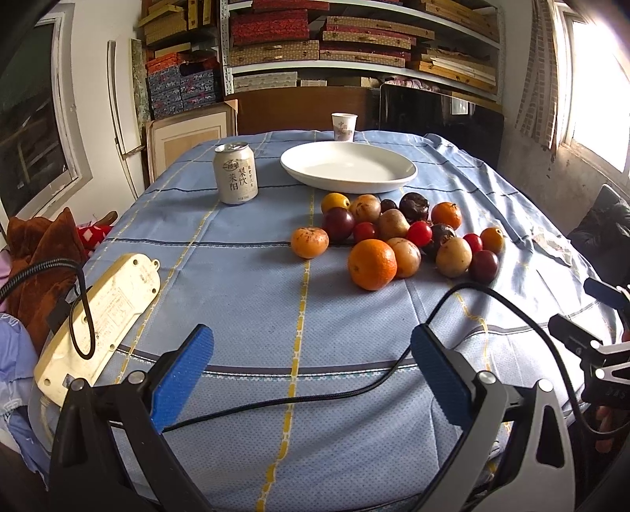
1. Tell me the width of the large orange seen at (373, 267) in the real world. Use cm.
Looks like 4.5 centimeters.
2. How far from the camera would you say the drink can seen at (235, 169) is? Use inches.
Around 12.8 inches.
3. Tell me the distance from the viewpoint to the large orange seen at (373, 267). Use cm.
20.9 centimeters from the camera.
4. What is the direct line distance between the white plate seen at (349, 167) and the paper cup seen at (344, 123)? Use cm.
Roughly 22.4 centimeters.
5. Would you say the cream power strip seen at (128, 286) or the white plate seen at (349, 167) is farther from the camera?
I'd go with the white plate.
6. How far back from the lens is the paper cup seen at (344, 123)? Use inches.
23.3 inches, roughly.
